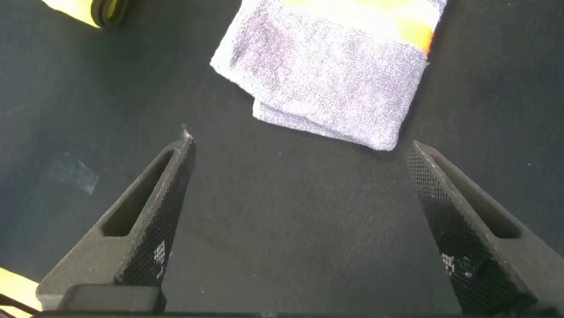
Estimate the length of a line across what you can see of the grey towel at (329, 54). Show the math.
True size ≈ 16.7 cm
Edges: (228, 29), (421, 77)
Size in the image = √((421 − 228)² + (77 − 29)²) = 199 px
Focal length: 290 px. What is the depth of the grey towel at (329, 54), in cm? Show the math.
Distance = focal length × true size ÷ size in the image = 290 × 16.7 ÷ 199 = 24.3 cm
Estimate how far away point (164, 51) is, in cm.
31.0
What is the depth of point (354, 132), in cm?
24.5
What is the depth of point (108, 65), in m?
0.319
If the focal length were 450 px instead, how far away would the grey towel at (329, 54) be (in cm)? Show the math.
Distance = focal length × true size ÷ size in the image = 450 × 16.7 ÷ 199 = 37.8 cm
